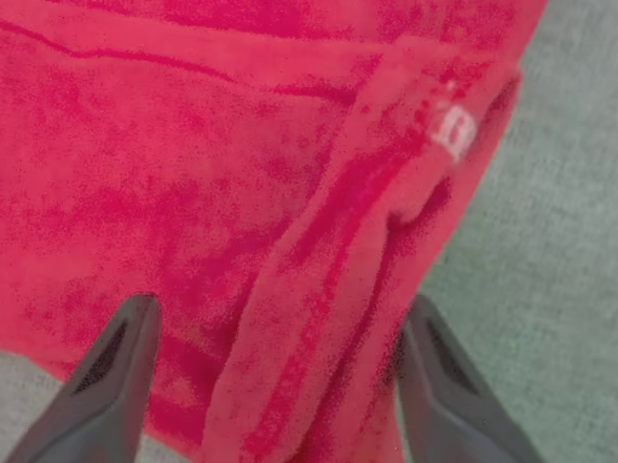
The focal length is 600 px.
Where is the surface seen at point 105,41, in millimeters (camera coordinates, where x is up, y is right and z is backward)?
(39, -42, -118)

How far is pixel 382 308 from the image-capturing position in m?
0.099

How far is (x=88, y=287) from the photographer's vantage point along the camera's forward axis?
120mm

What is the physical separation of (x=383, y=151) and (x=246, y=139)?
0.101 feet

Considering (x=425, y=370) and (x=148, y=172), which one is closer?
(x=425, y=370)

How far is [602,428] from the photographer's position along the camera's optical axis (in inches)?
5.07

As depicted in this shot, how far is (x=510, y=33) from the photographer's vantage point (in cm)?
12.2

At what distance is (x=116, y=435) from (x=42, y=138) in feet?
0.227

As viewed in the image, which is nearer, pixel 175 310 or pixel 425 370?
pixel 425 370

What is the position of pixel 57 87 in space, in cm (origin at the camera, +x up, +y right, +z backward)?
(3.0, -5.2, -11.9)

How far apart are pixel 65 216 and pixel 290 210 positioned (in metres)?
0.047

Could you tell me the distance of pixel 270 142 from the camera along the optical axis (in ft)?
0.375

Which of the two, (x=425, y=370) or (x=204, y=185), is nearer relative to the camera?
(x=425, y=370)

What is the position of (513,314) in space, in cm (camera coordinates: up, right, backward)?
(-1.7, 4.2, -12.7)

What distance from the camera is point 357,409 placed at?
100 millimetres

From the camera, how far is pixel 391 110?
0.317 ft

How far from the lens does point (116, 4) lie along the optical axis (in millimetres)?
120

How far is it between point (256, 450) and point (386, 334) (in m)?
0.031

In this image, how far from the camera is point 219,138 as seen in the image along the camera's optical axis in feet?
0.382

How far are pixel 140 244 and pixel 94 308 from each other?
17 mm

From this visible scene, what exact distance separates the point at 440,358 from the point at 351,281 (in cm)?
1.8
